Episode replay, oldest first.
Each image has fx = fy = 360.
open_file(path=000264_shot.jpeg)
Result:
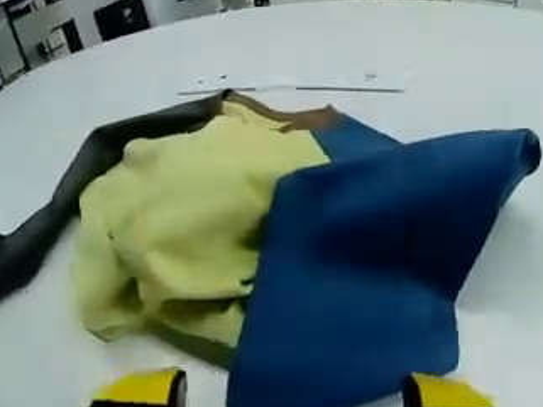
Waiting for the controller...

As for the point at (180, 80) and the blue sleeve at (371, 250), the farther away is the point at (180, 80).
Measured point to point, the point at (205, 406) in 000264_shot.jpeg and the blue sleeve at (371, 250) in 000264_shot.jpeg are 10.6 centimeters apart.
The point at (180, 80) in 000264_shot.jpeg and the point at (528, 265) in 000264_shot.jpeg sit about 49.9 centimeters from each other.
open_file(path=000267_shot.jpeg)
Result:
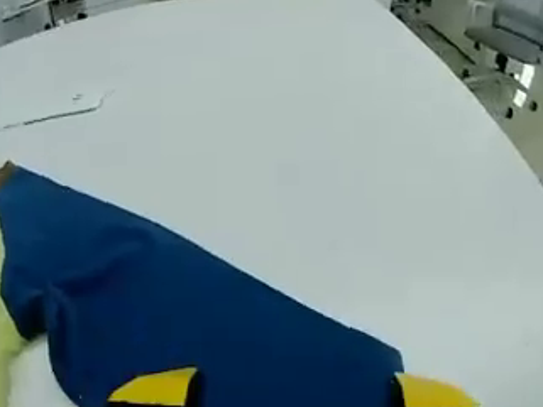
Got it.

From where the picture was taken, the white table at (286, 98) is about 35.7 centimeters away.
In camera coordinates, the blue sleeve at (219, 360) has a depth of 16.2 centimeters.
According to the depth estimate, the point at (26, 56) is 60.7 centimeters from the camera.
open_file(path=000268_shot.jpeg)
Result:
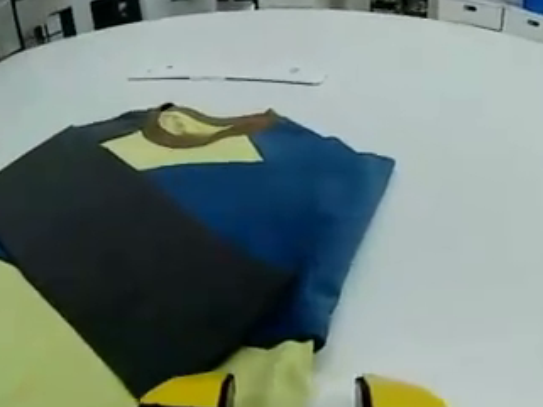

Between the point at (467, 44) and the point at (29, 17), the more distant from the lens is the point at (29, 17).
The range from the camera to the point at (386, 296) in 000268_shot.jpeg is 16.0 centimeters.
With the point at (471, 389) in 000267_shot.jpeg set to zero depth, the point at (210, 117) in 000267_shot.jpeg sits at 19.3 centimeters.
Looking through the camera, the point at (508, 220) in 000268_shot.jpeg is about 19.1 centimeters away.
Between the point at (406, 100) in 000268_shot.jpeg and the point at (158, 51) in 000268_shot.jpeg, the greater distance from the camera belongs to the point at (158, 51) in 000268_shot.jpeg.
